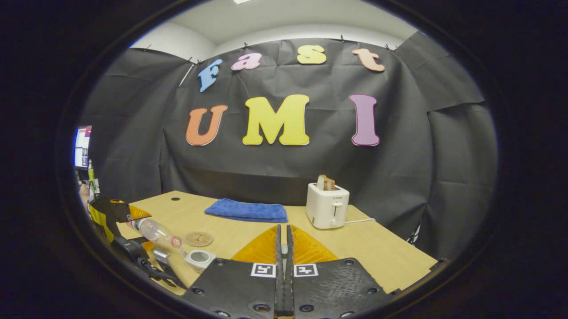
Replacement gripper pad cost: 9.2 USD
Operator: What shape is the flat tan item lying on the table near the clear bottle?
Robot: The flat tan item is round.
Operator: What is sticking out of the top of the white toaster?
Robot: Bread is sticking out of the top of the toaster.
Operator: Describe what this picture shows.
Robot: A fisheye view past a black gripper shows a wooden table with a white toaster, a blue cloth and a clear bottle, in front of a black backdrop with colorful letters spelling "Fast UMI".
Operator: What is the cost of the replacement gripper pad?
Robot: The replacement gripper pad costs 9.2 USD.
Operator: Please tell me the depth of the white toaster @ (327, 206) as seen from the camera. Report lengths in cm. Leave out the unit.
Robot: 43.6
